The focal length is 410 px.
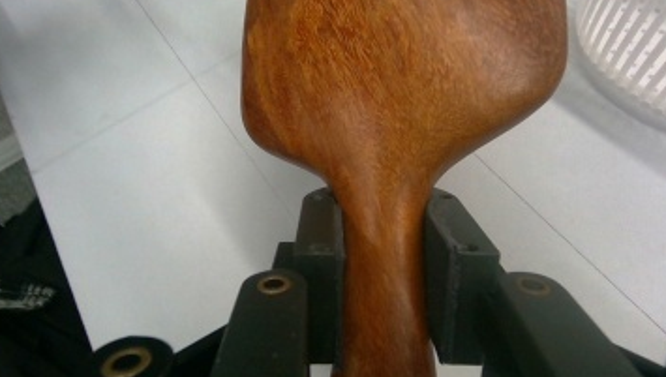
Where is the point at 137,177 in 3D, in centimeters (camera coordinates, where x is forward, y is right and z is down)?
(22.6, -10.7, -0.6)

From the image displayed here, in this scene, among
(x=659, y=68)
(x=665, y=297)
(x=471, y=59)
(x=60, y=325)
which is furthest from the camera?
(x=60, y=325)

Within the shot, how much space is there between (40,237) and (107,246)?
0.13m

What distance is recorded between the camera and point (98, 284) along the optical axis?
19.8 centimetres

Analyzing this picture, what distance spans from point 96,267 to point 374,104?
0.605 ft

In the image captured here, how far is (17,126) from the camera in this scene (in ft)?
0.83

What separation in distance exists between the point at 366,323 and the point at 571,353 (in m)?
0.03

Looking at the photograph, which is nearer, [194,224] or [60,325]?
[194,224]

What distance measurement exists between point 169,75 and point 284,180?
11.2cm

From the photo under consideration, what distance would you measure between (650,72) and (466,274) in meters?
0.19

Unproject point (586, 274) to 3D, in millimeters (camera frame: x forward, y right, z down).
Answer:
(171, 109, 37)

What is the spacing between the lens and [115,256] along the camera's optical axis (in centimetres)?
20.4

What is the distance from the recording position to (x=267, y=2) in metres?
0.09

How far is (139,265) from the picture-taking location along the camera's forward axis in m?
0.20

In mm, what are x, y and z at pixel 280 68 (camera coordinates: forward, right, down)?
(88, -11, -26)

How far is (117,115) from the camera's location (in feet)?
0.82

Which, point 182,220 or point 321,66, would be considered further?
point 182,220

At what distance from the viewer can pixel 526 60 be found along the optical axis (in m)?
0.08

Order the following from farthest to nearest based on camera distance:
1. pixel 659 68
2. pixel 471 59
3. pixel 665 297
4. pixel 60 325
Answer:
pixel 60 325 > pixel 659 68 > pixel 665 297 > pixel 471 59

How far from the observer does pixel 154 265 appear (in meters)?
0.20

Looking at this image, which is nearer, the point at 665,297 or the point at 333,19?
the point at 333,19

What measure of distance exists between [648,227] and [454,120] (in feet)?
0.51

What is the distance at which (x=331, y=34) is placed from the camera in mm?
84
